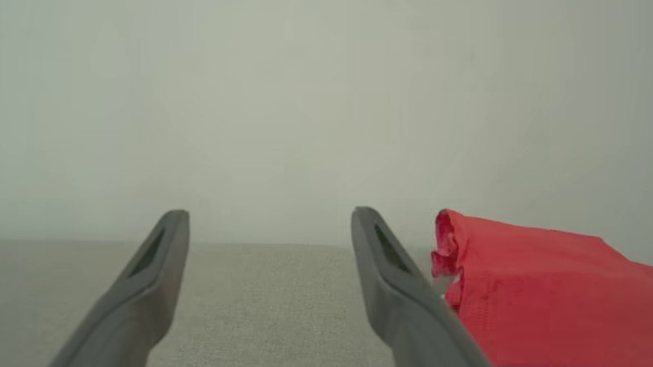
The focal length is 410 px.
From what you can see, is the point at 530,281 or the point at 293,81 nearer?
the point at 530,281

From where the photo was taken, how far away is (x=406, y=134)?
611 mm

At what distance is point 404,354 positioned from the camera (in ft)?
0.256

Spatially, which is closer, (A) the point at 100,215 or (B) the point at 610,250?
(B) the point at 610,250

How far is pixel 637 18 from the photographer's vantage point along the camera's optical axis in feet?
1.843

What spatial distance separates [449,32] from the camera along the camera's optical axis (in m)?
0.563

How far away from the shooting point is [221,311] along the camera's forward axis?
35.3 centimetres

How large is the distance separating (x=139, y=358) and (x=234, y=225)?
59.7 centimetres

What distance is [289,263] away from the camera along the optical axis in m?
0.441

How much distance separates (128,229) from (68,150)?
159 millimetres

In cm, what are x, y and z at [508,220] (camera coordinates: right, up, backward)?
(27.7, -5.7, -66.0)

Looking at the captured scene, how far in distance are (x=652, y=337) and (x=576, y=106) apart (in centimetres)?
40.8

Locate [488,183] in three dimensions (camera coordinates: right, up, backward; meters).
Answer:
(0.240, 0.001, -0.638)

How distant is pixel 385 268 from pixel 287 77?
520 millimetres

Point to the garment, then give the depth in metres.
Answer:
[583,310], 0.287 metres

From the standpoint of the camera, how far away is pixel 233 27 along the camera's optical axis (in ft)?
1.815

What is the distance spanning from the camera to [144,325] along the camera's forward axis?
0.076 m
